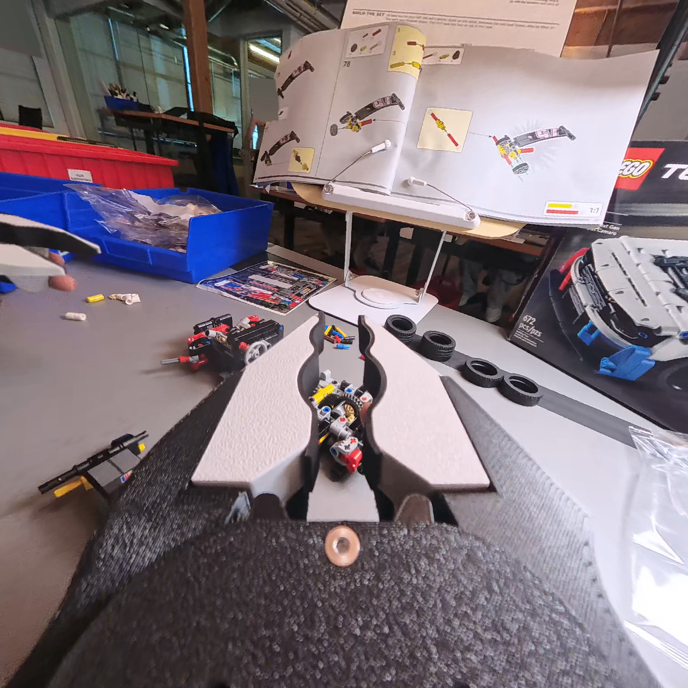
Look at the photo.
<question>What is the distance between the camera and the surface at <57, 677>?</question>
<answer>I'd estimate 3.8 centimetres.</answer>
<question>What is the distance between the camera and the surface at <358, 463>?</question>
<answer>I'd estimate 20.5 centimetres.</answer>
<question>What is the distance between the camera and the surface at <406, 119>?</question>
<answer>I'd estimate 36.7 centimetres.</answer>
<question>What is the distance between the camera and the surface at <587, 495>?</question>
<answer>I'd estimate 22.8 centimetres.</answer>
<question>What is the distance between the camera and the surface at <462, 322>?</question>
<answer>I'd estimate 48.5 centimetres.</answer>
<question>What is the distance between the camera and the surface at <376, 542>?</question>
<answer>I'd estimate 5.0 centimetres.</answer>
